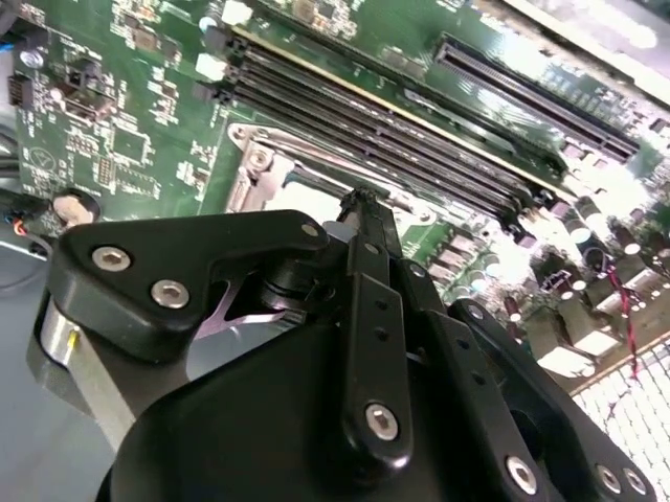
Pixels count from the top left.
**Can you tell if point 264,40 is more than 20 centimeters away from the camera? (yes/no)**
No.

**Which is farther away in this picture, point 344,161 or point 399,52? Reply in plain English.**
That would be point 344,161.

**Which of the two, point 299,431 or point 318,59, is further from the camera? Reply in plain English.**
Point 318,59 lies farther out.

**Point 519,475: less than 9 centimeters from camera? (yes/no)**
Yes.

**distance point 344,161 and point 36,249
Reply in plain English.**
Roughly 18.1 centimeters.

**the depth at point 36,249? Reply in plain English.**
The depth is 22.9 centimeters.

